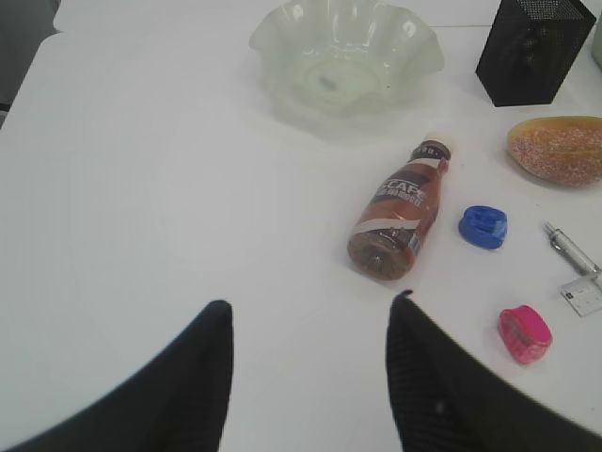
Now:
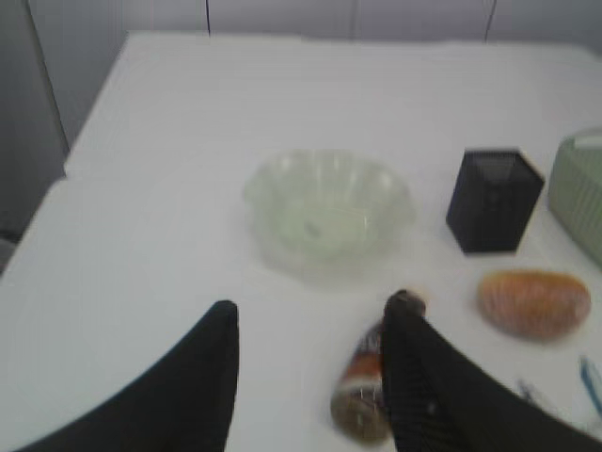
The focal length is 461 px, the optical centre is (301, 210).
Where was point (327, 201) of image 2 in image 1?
[344, 51]
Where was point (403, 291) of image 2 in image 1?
[427, 141]
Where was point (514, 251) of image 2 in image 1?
[549, 99]
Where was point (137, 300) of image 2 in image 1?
[145, 154]
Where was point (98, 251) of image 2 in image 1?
[99, 107]
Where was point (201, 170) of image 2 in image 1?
[203, 21]
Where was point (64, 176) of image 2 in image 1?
[55, 32]
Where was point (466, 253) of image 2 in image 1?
[496, 102]
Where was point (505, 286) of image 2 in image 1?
[539, 130]
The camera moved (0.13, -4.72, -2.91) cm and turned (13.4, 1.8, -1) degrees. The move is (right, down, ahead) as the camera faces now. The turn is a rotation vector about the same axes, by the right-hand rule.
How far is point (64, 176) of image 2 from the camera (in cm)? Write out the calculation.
Same point in image 1: (55, 32)
Lens distortion: small
With the camera's turn undone = (55, 32) rotated by (-13.4, -1.8, 1) degrees = (54, 142)
Disparity in y = 142 − 176 = -34 px
Pixels from centre = 142 − 210 = -68 px
Depth = (focal length × move down − pixels from centre × move ahead) / disparity = (461 × (-4.72) − (-68) × (-2.91)) / (-34) = (-2175.92 − 197.88) / (-34) = -2373.8 / (-34) = 69.8 cm
